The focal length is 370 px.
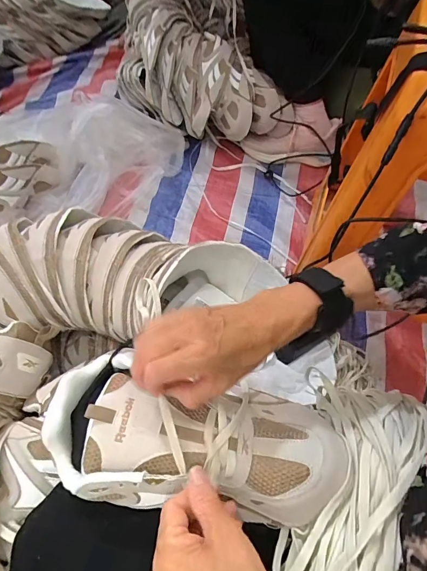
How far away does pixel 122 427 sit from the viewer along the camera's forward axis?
1.035 feet

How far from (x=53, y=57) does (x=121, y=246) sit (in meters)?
0.912

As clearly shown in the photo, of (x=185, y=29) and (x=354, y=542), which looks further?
(x=185, y=29)

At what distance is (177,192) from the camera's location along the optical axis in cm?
92.6

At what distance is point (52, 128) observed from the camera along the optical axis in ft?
3.118

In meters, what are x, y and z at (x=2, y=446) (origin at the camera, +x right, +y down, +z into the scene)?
(-0.227, 0.173, 0.395)

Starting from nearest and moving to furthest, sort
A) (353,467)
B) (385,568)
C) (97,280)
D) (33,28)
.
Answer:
(385,568) < (353,467) < (97,280) < (33,28)

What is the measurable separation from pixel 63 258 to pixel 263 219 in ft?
1.734

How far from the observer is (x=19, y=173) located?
798mm

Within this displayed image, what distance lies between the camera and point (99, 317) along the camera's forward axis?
1.623 feet

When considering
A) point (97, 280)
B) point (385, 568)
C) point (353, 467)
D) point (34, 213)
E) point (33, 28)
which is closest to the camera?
point (385, 568)

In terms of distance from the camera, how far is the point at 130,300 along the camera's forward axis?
0.472 metres

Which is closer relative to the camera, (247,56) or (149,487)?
(149,487)

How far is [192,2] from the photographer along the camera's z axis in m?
0.880

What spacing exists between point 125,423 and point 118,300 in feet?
0.640

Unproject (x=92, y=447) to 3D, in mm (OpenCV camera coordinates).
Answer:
(-102, 137, 309)

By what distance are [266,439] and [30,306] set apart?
33.4 cm

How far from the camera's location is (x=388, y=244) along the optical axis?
1.049 feet

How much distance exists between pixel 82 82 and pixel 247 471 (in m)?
1.176

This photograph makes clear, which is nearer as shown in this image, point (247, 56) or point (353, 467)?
point (353, 467)

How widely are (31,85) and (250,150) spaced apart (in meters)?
0.651

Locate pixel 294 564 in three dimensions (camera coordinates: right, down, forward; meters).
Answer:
(0.064, 0.221, 0.287)

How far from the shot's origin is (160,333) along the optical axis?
0.917ft
